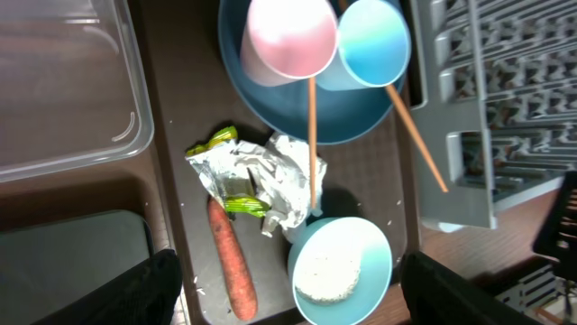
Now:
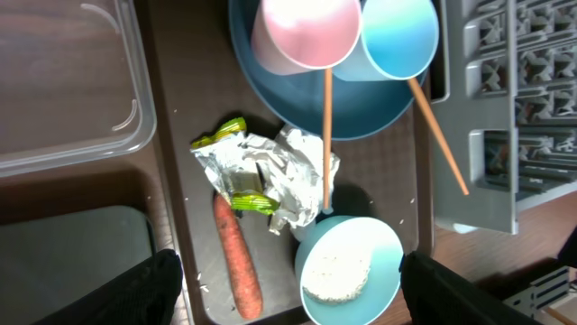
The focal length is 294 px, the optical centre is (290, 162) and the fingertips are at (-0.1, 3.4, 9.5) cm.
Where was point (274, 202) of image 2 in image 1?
[265, 204]
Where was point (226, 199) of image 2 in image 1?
[220, 202]
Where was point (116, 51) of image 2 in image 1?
[116, 69]
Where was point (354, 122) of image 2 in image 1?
[339, 128]
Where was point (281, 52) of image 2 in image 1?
[267, 65]
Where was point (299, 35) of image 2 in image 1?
[283, 49]
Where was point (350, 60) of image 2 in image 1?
[330, 70]
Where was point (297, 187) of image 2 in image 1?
[286, 189]
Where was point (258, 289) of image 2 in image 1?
[252, 290]
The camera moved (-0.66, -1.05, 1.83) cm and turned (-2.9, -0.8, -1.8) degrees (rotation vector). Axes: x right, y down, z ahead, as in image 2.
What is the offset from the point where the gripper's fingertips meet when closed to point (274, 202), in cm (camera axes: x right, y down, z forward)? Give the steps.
In image 1: (265, 204)
Lens distortion: small
Without the rotation = (265, 204) rotated by (2.9, 0.8, 1.8) degrees = (268, 188)
Disparity in y = 188 − 202 = -14 px
Pixels from centre = 188 − 162 = 26 px
Depth = (focal length × move down − pixels from centre × move ahead) ÷ disparity = (294 × (-1.05) − 26 × 1.83) ÷ (-14) = (-308.7 − 47.58) ÷ (-14) = -356.28 ÷ (-14) = 25.4 cm
Right of the camera = (x − centre x) × depth ÷ focal length = (274 − 290) × 25.4 ÷ 294 = -1.4 cm
Down from the camera = (y − centre y) × depth ÷ focal length = (202 − 162) × 25.4 ÷ 294 = 3.5 cm
Offset = (right, down, depth) − fingertips = (-1.4, 3.5, 25.4) − (-0.1, 3.4, 9.5) = (-1.3, 0.1, 15.9) cm
Between the fingers? no
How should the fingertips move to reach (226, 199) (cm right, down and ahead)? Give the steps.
In image 1: (220, 202)
Lens distortion: small
Without the rotation = (220, 202) rotated by (2.9, 0.8, 1.8) degrees = (224, 185)
Disparity in y = 185 − 199 = -14 px
Pixels from centre = 185 − 162 = 23 px
Depth = (focal length × move down − pixels from centre × move ahead) ÷ disparity = (294 × (-1.05) − 23 × 1.83) ÷ (-14) = (-308.7 − 42.09) ÷ (-14) = -350.79 ÷ (-14) = 25.1 cm
Right of the camera = (x − centre x) × depth ÷ focal length = (226 − 290) × 25.1 ÷ 294 = -5.5 cm
Down from the camera = (y − centre y) × depth ÷ focal length = (199 − 162) × 25.1 ÷ 294 = 3.2 cm
Offset = (right, down, depth) − fingertips = (-5.5, 3.2, 25.1) − (-0.1, 3.4, 9.5) = (-5.4, -0.2, 15.6) cm
Between the fingers? no
